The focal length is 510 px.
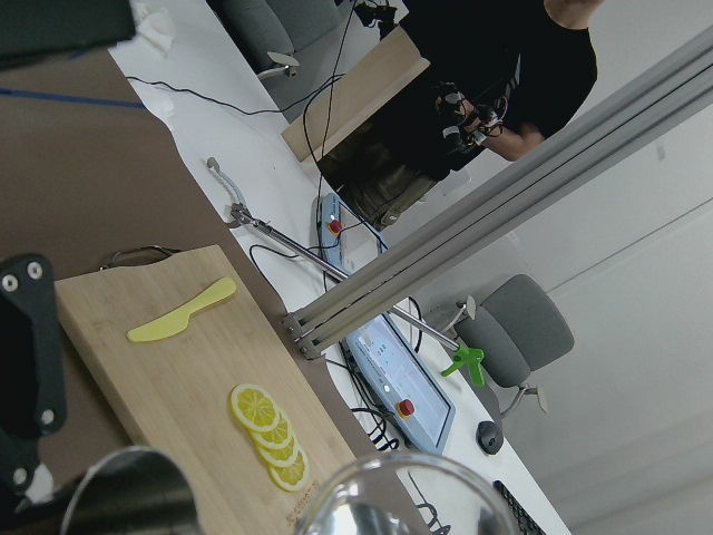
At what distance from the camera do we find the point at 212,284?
0.60 metres

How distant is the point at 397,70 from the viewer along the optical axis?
47.21 inches

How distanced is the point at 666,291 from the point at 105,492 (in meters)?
2.59

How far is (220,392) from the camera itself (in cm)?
52.6

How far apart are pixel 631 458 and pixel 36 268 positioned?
290.1cm

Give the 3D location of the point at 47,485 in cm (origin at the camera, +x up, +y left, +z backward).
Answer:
(-6.9, 9.7, -16.0)

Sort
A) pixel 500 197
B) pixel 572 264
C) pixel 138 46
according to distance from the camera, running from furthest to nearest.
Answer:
pixel 572 264, pixel 138 46, pixel 500 197

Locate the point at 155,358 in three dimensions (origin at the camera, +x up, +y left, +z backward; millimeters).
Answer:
(-87, 191, -487)

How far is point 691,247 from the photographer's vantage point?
87.25 inches

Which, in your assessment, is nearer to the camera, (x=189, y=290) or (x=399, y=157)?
(x=189, y=290)

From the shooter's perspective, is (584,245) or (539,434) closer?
(584,245)

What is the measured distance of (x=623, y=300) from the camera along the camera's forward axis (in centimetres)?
235.9

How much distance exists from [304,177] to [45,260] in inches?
45.21

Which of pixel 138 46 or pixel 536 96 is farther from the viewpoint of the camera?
pixel 536 96

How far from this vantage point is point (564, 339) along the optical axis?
2335mm

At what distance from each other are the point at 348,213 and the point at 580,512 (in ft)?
6.42

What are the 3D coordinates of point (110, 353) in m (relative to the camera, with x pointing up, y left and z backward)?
(-0.078, 0.217, -0.453)

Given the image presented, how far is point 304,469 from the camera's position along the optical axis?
1.822 feet

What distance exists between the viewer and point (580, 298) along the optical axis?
7.934 feet

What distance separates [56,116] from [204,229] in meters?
0.21

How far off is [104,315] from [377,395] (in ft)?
1.94

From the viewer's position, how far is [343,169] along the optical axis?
1.69 metres

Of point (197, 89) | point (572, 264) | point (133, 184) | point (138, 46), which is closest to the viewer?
point (133, 184)
